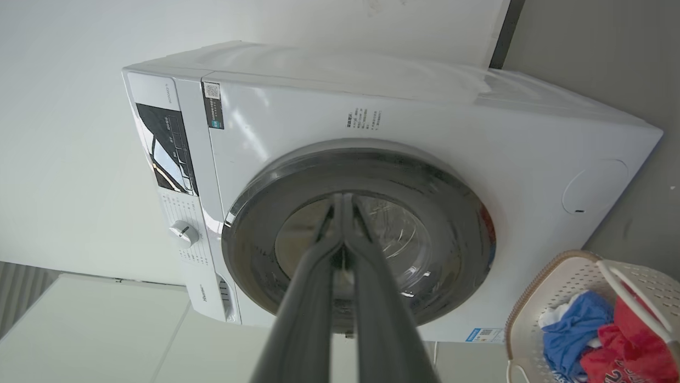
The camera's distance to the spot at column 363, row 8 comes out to 32 inches.
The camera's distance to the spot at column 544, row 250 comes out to 21 inches.
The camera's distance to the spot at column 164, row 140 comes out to 17 inches.
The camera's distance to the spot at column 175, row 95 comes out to 15 inches.
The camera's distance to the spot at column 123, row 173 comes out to 45 inches.
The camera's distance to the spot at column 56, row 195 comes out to 47 inches.
